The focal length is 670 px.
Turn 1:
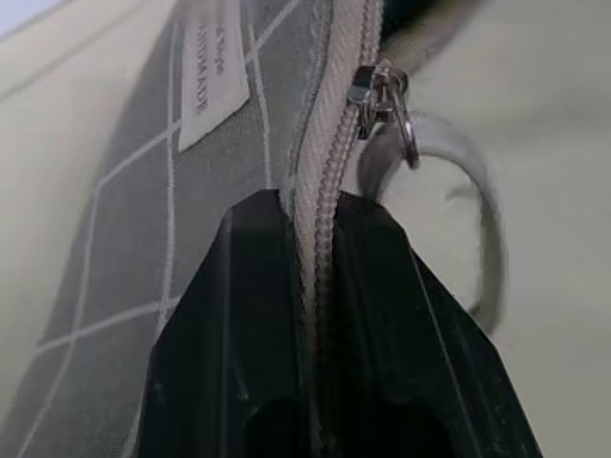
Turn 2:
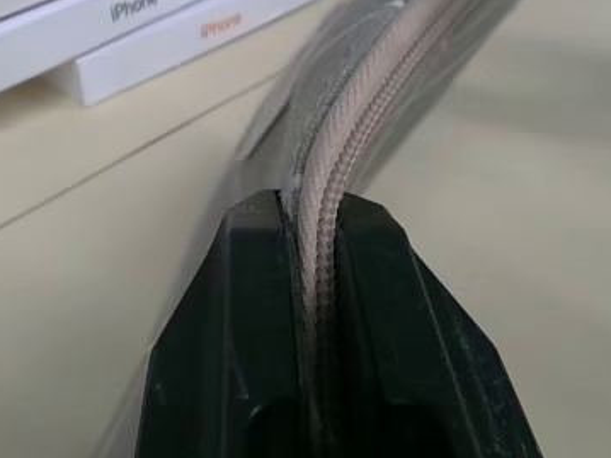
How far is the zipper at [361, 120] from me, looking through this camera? about 8.2 centimeters
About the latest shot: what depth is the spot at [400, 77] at about 8.5 centimeters
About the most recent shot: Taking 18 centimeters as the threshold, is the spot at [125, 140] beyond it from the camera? yes
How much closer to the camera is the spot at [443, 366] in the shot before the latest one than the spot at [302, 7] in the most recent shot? 31.6 centimeters
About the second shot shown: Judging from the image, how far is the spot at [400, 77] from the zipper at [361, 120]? about 0.9 centimeters
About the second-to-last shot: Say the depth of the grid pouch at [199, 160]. about 12.3 centimeters
